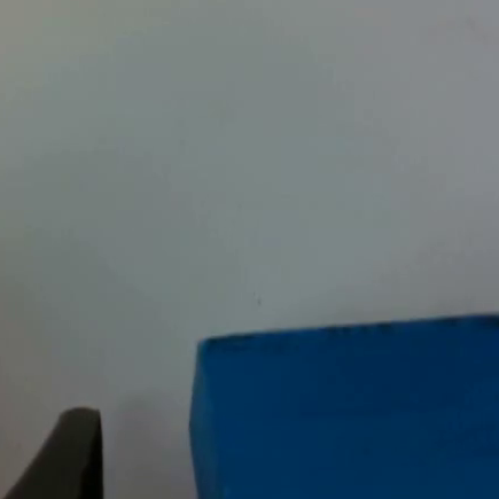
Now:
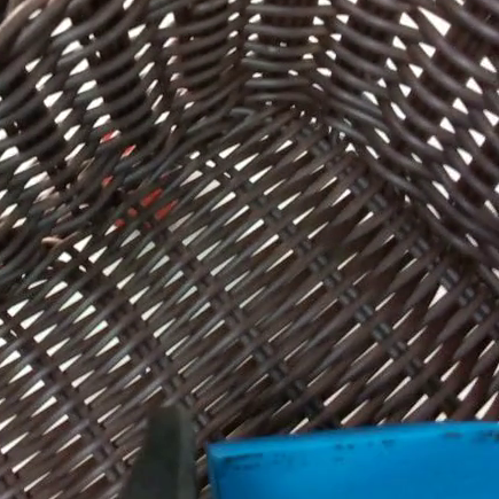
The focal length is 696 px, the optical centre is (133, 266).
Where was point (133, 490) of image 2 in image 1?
on the gripper
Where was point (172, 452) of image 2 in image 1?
on the gripper
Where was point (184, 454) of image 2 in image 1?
on the gripper
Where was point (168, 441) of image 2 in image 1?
on the gripper
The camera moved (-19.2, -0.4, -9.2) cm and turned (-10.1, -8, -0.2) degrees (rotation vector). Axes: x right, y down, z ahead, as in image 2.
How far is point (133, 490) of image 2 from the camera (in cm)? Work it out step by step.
In image 1: it moves with the camera, so can't triangulate
Depth by eye ≈ 8.7 cm
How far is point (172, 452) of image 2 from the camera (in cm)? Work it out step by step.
In image 1: it moves with the camera, so can't triangulate
Depth by eye ≈ 9.7 cm
